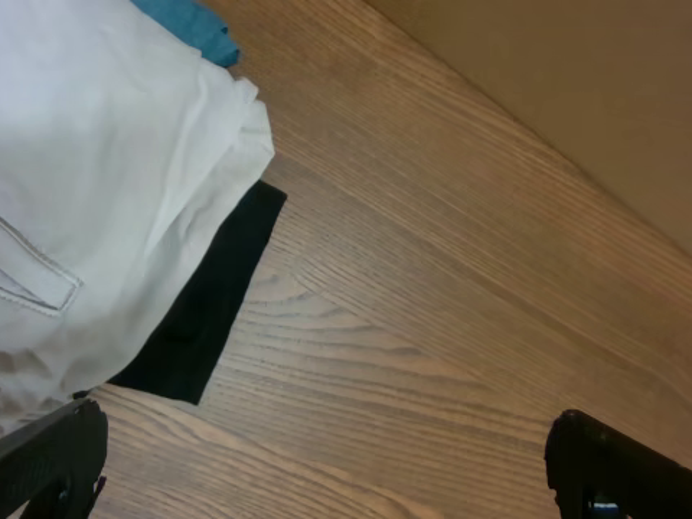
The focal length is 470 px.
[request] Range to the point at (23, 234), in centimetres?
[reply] 19.6 centimetres
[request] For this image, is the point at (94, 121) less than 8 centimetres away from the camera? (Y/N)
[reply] N
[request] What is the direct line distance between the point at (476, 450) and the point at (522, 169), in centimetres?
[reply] 27.9 centimetres
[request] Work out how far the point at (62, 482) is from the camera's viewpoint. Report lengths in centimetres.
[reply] 8.0 centimetres
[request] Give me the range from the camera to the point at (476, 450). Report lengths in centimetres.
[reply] 43.7 centimetres
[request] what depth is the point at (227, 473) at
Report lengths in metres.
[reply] 0.346 metres
